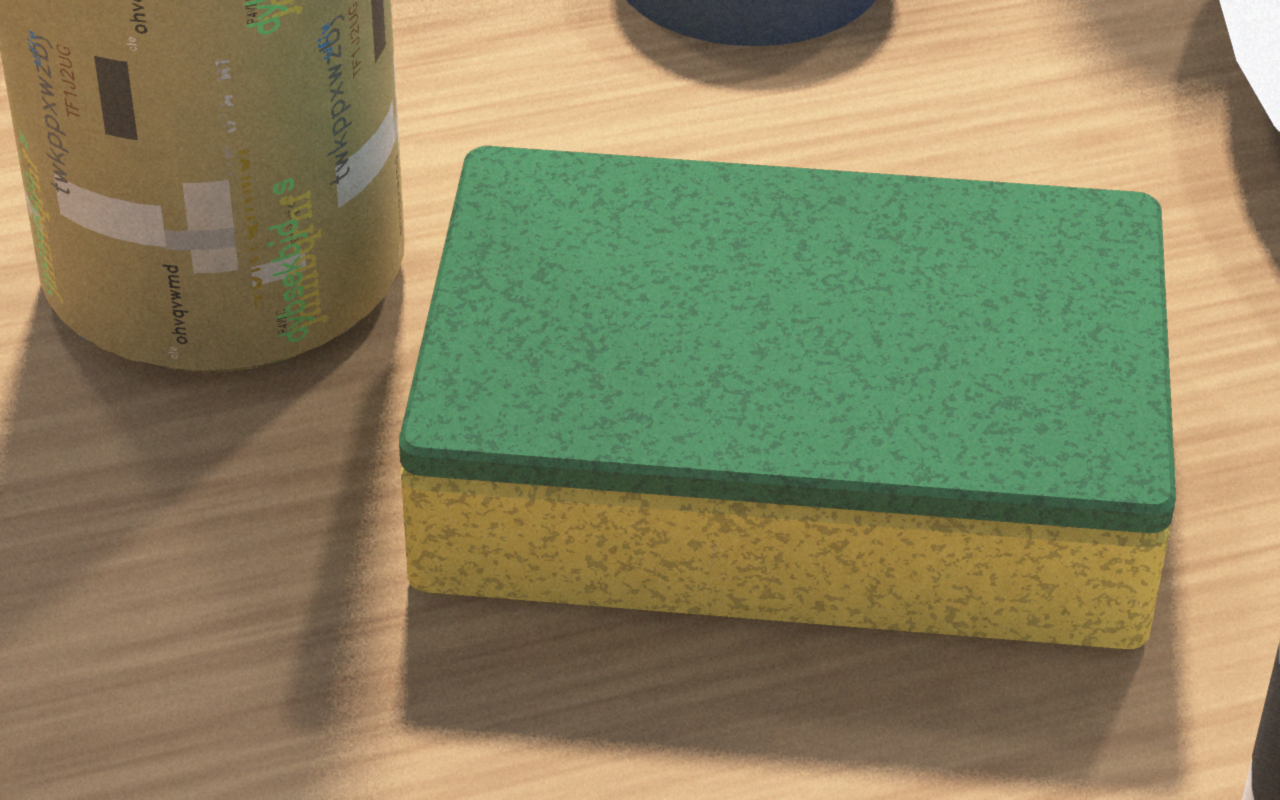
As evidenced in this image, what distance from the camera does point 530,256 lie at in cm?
45.6

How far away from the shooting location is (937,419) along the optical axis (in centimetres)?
43.0

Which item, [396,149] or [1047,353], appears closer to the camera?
[1047,353]

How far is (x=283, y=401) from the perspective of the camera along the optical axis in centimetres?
47.8

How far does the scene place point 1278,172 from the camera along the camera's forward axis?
0.53 meters

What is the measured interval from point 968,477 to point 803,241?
0.06m

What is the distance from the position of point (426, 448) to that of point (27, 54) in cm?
8.9

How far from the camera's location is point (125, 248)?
45.9 centimetres

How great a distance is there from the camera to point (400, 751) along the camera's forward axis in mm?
423

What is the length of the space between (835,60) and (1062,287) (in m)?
0.11

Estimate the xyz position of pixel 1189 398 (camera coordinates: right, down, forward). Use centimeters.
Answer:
(9.2, 0.0, 48.1)

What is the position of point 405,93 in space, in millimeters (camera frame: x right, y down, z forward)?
(-44, -57, 540)

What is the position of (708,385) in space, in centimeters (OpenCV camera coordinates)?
(1.0, -0.2, 43.5)

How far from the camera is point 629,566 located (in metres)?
0.44

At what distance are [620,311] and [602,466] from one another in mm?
34

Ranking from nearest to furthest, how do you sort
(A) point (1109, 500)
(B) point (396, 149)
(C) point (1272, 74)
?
1. (A) point (1109, 500)
2. (B) point (396, 149)
3. (C) point (1272, 74)

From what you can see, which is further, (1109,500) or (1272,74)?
(1272,74)

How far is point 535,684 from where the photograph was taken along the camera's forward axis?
0.43 m

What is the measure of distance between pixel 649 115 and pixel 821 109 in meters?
0.03

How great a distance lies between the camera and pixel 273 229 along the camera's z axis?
1.503 ft

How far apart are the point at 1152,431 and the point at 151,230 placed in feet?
0.52

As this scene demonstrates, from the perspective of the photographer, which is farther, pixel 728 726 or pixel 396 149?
pixel 396 149

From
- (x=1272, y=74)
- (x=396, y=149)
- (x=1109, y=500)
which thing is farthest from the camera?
(x=1272, y=74)
